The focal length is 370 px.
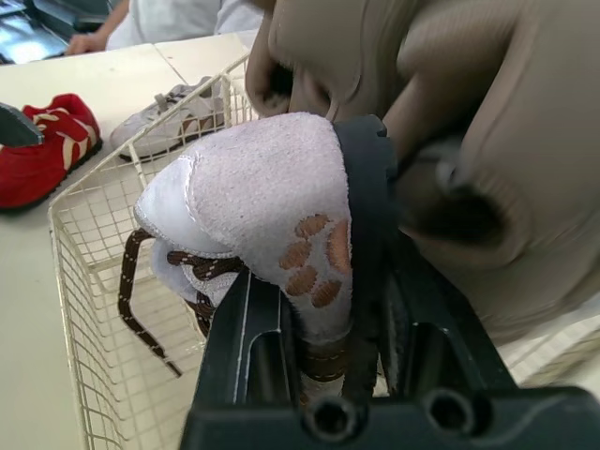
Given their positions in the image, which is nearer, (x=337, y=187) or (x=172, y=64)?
(x=337, y=187)

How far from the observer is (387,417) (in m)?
0.049

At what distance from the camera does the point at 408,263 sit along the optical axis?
0.071 m

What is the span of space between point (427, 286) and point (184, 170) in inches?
1.94

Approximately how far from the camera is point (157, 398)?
27.5cm

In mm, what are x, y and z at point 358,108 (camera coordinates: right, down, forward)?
(17, -35, 110)

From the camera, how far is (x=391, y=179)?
0.074 metres

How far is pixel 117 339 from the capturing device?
30.2 cm

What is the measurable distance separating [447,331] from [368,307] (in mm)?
18

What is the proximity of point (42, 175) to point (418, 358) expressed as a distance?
1.468ft

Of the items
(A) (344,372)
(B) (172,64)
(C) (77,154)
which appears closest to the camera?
(A) (344,372)

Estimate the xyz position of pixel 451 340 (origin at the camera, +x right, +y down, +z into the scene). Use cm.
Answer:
(2.5, 1.9, 6.1)

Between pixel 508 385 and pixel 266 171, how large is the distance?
0.052 metres

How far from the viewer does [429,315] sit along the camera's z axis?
6.4 cm

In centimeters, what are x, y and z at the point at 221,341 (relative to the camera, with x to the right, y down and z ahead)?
(-1.3, 1.9, 6.1)

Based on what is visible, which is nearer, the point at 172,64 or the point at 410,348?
the point at 410,348

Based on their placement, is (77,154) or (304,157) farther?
(77,154)

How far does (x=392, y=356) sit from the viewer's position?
7.0 cm

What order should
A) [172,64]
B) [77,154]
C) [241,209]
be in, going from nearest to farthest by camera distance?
[241,209], [77,154], [172,64]

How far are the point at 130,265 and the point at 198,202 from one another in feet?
0.342

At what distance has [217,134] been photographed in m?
0.073

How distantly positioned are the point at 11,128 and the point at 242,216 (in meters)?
0.269

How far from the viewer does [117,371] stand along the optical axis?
285mm
